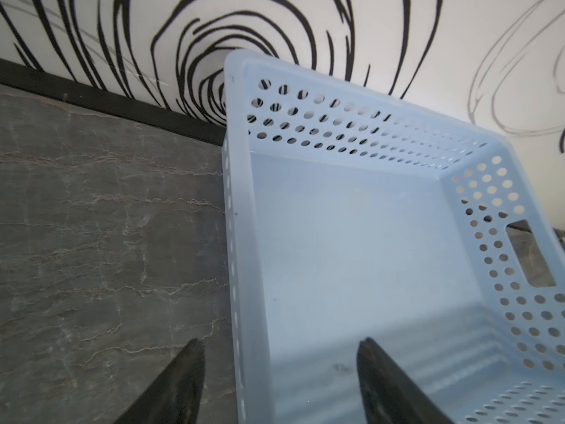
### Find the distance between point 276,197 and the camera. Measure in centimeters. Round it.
21 centimeters

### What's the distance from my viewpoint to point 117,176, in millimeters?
167 millimeters

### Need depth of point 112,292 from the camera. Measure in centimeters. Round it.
14 centimeters

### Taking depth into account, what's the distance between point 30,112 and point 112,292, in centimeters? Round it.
13 centimeters

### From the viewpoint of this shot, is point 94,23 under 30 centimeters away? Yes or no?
Yes

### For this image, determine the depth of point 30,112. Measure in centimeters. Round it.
16 centimeters

